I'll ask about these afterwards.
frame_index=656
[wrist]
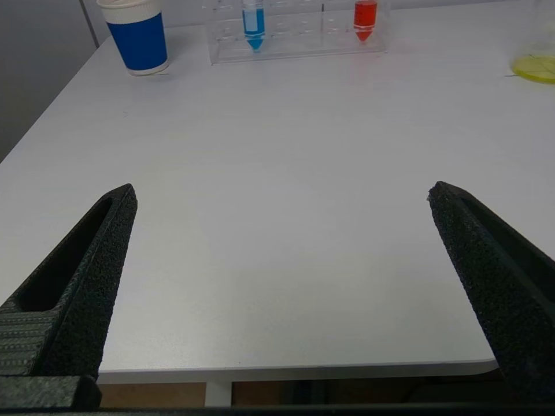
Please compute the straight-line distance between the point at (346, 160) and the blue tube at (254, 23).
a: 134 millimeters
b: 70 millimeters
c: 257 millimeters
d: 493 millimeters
c
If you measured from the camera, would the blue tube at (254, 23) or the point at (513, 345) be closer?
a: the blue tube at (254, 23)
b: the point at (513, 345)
b
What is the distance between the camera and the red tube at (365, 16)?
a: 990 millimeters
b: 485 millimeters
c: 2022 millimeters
b
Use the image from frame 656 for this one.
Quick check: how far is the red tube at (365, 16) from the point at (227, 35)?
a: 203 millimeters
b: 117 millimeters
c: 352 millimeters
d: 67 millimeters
a
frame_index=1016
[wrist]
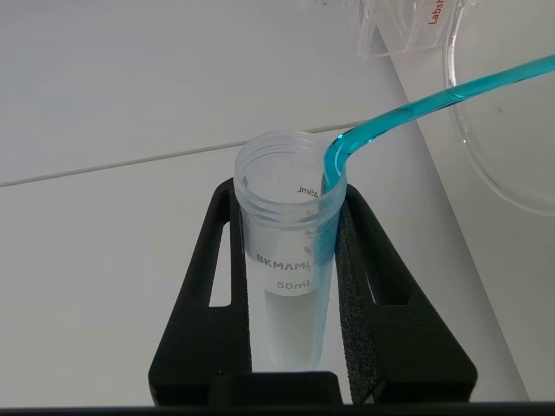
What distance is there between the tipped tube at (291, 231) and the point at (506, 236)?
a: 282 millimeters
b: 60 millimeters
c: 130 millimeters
a
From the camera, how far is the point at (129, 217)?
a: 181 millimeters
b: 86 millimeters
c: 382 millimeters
c
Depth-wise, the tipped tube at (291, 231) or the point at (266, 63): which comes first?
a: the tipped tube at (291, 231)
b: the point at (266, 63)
a
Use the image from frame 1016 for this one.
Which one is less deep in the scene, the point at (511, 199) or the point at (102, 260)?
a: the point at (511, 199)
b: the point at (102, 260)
a
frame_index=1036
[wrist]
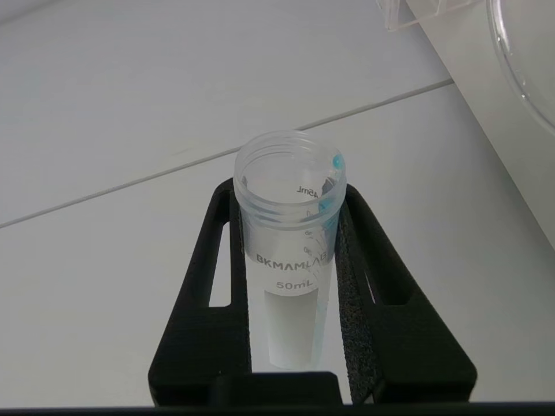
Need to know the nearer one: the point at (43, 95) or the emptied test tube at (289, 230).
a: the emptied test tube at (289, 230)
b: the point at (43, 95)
a
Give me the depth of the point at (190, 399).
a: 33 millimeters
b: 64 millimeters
b
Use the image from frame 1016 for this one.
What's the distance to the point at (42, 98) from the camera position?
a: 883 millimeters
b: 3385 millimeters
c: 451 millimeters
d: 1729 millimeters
c
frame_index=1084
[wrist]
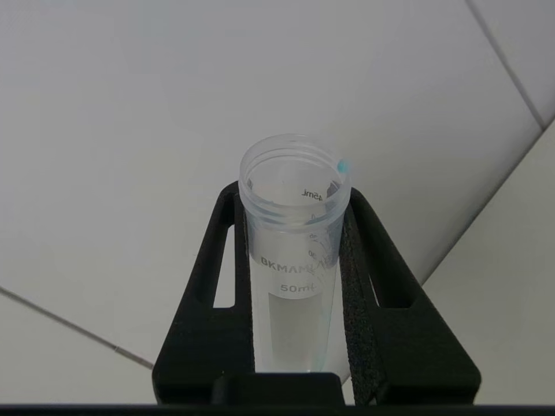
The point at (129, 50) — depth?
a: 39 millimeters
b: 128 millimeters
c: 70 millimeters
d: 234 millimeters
d
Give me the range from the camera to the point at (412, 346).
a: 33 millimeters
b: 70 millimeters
b
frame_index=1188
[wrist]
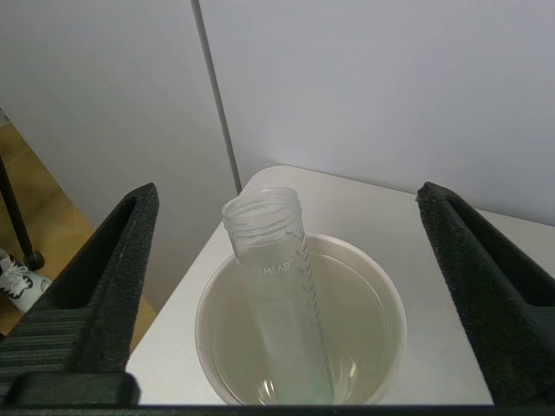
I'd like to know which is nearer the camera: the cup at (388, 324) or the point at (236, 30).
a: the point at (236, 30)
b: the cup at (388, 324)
b
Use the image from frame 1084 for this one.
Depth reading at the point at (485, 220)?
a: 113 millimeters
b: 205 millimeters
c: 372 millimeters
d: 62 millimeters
c
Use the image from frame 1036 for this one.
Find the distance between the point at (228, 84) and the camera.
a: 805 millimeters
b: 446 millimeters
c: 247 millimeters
b
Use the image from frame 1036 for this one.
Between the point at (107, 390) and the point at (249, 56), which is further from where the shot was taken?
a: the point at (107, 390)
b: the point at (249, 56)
b
